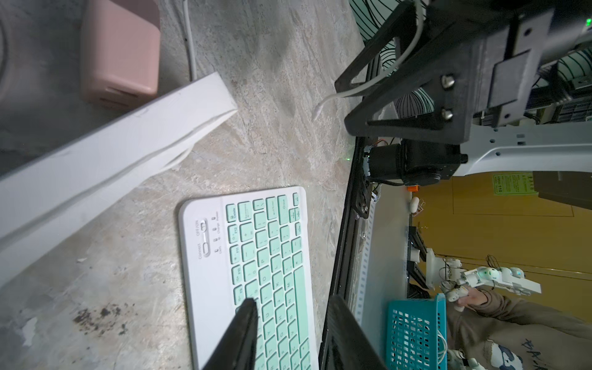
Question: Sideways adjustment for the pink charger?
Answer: Approximately 3 inches to the left.

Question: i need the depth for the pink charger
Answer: About 4 inches.

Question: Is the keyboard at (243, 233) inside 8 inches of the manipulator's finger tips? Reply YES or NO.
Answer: YES

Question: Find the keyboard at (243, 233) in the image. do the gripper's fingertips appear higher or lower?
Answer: In the image, the gripper's fingertips appear lower than the keyboard at (243, 233).

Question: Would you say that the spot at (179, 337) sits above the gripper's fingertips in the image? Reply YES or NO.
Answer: NO.

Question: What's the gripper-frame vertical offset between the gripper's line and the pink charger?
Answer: Roughly 4 inches up.

